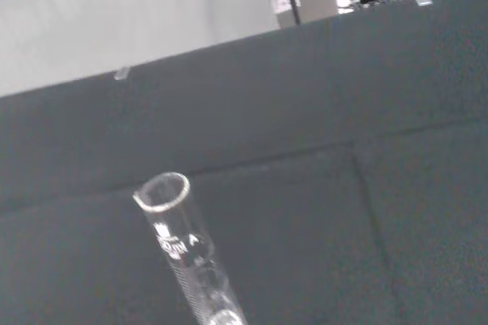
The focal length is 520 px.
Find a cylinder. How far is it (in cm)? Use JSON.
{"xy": [165, 197], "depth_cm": 26.9}
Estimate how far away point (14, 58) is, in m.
1.895
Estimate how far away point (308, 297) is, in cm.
42.5
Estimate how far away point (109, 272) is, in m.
0.514
